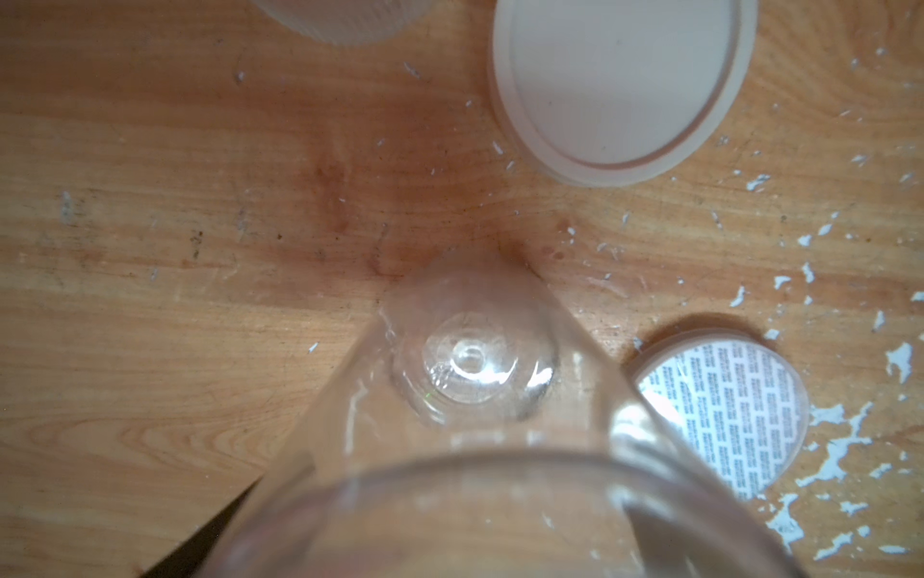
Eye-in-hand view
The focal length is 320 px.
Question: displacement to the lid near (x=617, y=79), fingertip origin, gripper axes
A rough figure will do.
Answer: right by 2 inches, then up by 4 inches, then forward by 2 inches

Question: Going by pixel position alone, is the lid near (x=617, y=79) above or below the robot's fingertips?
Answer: above

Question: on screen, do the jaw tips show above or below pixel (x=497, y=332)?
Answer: below

